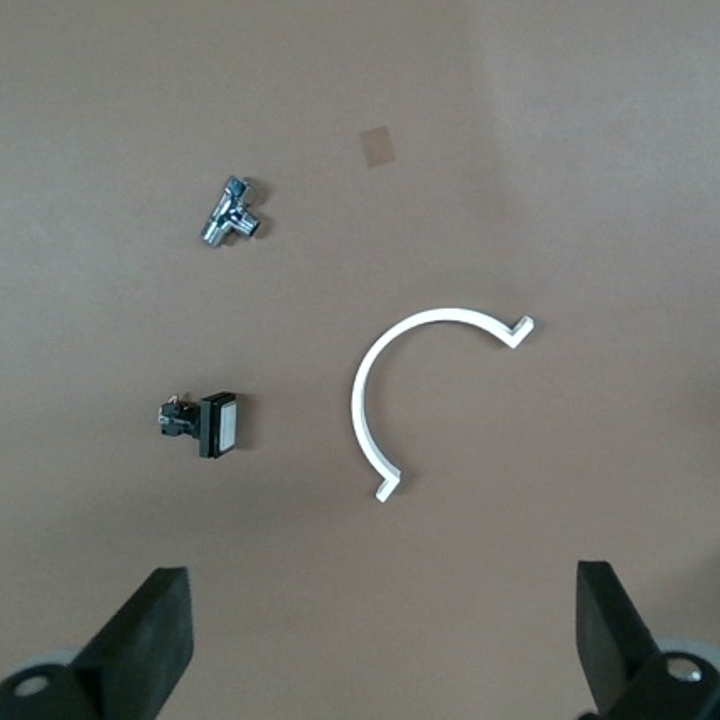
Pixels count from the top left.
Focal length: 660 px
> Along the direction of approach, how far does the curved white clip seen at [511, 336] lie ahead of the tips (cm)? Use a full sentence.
The approach-axis offset between the TCP and the curved white clip seen at [511, 336] is 38 centimeters.
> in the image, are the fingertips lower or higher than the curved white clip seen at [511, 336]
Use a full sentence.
In the image, the fingertips appear lower than the curved white clip seen at [511, 336].
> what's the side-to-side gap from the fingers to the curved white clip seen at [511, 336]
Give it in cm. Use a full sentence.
Laterally, the curved white clip seen at [511, 336] lies away from the gripper tips by 8 centimeters to the right.
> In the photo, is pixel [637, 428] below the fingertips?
No.
